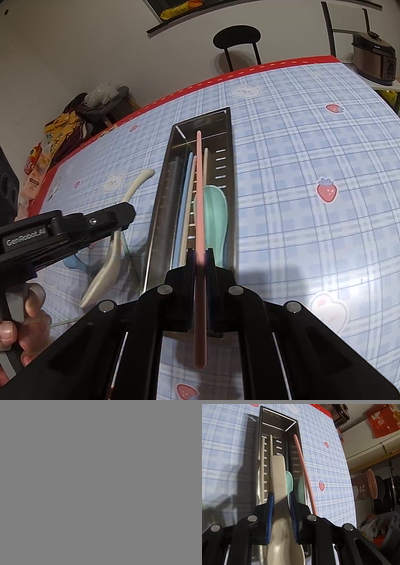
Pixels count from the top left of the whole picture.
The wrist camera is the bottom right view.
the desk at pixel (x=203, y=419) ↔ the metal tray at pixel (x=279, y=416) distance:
16 centimeters
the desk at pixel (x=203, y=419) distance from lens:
14 centimeters
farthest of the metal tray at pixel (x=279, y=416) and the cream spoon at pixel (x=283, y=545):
The metal tray
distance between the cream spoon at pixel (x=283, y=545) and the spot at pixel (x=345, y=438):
190 centimeters
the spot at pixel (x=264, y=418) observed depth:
22 centimeters
